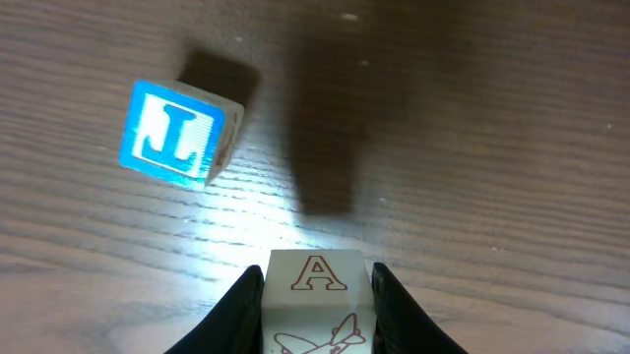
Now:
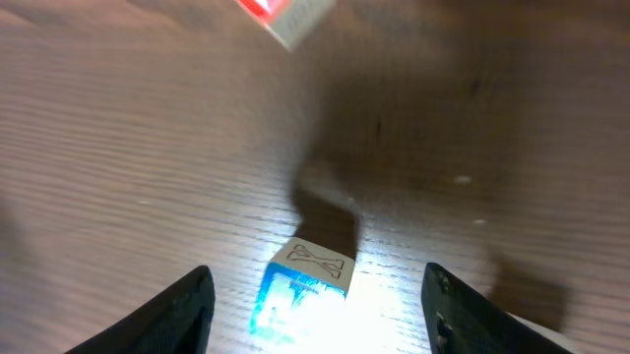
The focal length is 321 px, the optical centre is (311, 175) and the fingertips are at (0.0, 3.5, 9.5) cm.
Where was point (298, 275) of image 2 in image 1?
[172, 94]
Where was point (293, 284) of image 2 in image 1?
[168, 105]
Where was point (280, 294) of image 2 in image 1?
[153, 117]
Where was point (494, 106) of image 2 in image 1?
out of view
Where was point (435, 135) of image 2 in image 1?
out of view
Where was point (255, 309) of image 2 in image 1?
[128, 135]
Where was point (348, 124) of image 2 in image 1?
out of view
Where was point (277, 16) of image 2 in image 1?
out of view
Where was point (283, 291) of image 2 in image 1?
[157, 114]
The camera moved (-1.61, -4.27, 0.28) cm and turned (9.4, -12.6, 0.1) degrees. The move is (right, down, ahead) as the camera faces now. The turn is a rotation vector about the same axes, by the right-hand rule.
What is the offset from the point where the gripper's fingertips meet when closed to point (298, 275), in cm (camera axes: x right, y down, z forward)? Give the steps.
Same point in image 1: (172, 94)
Lens distortion: small
With the camera's turn undone = (172, 94) rotated by (-9.4, 12.6, -0.1) degrees = (252, 152)
Disparity in y = 152 - 275 = -123 px
Pixels from centre = 152 - 175 = -23 px
Depth = (focal length * move down - pixels from centre * move ahead) / disparity = (321 * (-4.27) - (-23) * 0.28) / (-123) = (-1370.67 - (-6.44)) / (-123) = -1364.23 / (-123) = 11.1 cm
Right of the camera = (x - centre x) * depth / focal length = (298 - 311) * 11.1 / 321 = -0.4 cm
Down from the camera = (y - centre y) * depth / focal length = (275 - 175) * 11.1 / 321 = 3.5 cm
From the fingertips = (right, down, depth) - fingertips = (-0.4, 3.5, 11.1) - (0.0, 3.5, 9.5) = (-0.4, 0.0, 1.6) cm
Would the fingertips close on that exact spot? maybe
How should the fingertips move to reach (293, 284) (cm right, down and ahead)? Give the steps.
Same point in image 1: (168, 105)
Lens distortion: small
With the camera's turn undone = (168, 105) rotated by (-9.4, 12.6, -0.1) degrees = (248, 162)
Disparity in y = 162 - 284 = -122 px
Pixels from centre = 162 - 175 = -13 px
Depth = (focal length * move down - pixels from centre * move ahead) / disparity = (321 * (-4.27) - (-13) * 0.28) / (-122) = (-1370.67 - (-3.64)) / (-122) = -1367.03 / (-122) = 11.2 cm
Right of the camera = (x - centre x) * depth / focal length = (293 - 311) * 11.2 / 321 = -0.6 cm
Down from the camera = (y - centre y) * depth / focal length = (284 - 175) * 11.2 / 321 = 3.8 cm
From the fingertips = (right, down, depth) - fingertips = (-0.6, 3.8, 11.2) - (0.0, 3.5, 9.5) = (-0.6, 0.3, 1.7) cm
Would the fingertips close on that exact spot? maybe
